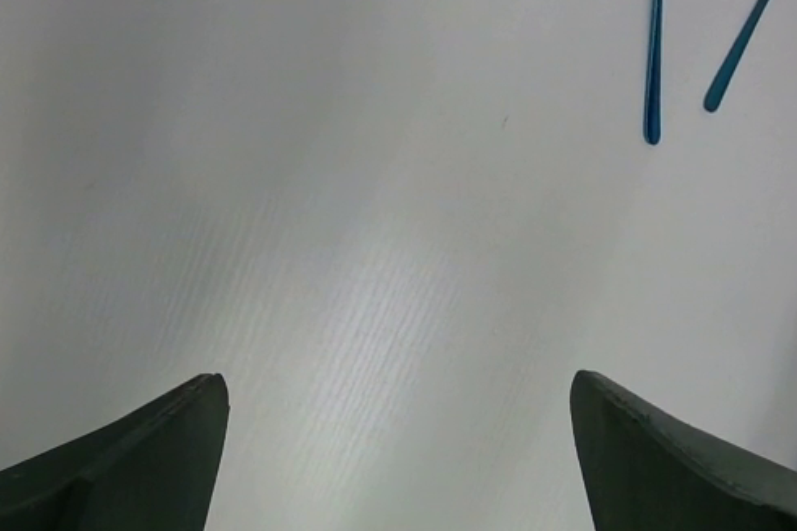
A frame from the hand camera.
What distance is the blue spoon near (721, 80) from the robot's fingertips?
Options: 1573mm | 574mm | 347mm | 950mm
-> 347mm
